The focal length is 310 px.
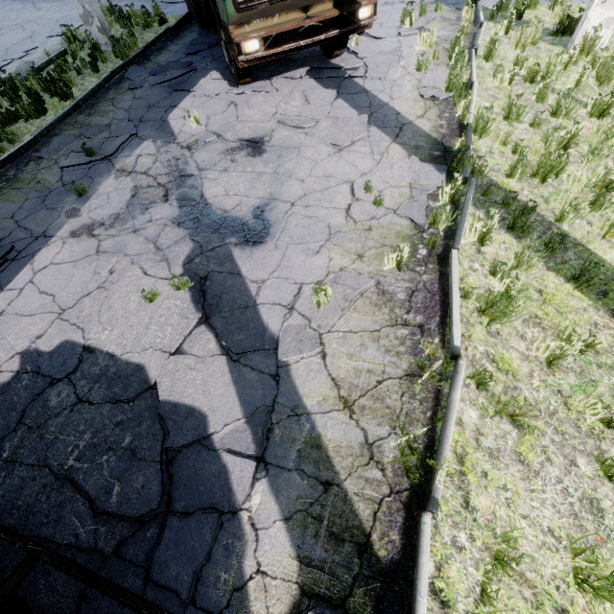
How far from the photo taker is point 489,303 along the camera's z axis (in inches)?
135

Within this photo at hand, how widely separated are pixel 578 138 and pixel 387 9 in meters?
7.36

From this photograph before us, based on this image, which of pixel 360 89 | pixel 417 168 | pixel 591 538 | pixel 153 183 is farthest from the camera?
pixel 360 89

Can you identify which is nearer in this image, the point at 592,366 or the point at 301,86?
the point at 592,366

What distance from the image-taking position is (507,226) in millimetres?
4234

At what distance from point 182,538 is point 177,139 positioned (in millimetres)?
6846

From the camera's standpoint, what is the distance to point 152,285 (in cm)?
432

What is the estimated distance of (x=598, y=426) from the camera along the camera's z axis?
2924 millimetres

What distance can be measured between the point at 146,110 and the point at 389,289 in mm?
7308

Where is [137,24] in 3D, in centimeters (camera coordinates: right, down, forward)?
(-573, -956, 1038)

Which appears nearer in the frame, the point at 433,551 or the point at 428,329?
the point at 433,551

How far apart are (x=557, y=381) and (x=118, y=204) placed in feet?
22.6

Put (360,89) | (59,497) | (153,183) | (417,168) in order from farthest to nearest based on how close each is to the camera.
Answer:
(360,89) → (153,183) → (417,168) → (59,497)

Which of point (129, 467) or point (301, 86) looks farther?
point (301, 86)

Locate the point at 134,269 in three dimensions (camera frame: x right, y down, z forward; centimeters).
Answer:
(-255, -56, 454)

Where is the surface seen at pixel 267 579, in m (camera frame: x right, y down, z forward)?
(-0.34, 2.30, 2.59)

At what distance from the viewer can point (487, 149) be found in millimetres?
5207

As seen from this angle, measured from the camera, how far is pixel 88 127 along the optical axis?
6930mm

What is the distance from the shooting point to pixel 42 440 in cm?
341

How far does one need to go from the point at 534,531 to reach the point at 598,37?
8.86m

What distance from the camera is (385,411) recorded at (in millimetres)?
3195

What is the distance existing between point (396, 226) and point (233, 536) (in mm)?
4184

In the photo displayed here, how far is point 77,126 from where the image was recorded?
7184mm
